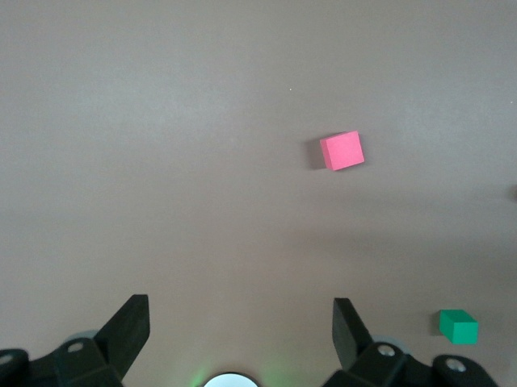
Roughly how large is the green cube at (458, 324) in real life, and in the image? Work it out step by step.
Actual size ≈ 6.9 cm
Opposite edges: (458, 310), (458, 343)
Size in the image = 343 − 310 = 33 px
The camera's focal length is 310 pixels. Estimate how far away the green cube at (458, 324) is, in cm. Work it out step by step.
Depth = focal length × actual size / size in the image = 310 × 6.9 / 33 = 64.8 cm
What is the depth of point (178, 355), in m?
0.705
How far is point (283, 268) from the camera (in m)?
0.668
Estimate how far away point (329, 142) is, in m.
0.571
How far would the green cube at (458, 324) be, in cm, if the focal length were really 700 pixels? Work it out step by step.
Depth = focal length × actual size / size in the image = 700 × 6.9 / 33 = 146.4 cm
